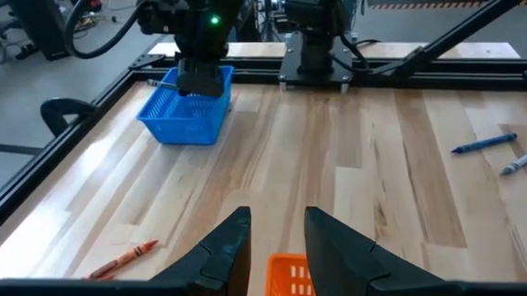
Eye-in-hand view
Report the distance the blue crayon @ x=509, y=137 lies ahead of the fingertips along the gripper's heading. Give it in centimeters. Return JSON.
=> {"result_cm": 29.2}
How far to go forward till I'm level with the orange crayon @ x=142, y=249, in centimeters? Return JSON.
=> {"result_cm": 18.2}
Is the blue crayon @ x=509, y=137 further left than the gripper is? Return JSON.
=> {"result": false}
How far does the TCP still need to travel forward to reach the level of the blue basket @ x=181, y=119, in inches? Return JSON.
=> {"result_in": 12.3}
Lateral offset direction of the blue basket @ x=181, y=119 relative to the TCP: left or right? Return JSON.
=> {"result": "left"}
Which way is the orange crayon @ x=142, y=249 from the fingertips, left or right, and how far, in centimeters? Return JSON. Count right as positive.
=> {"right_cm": -13.1}
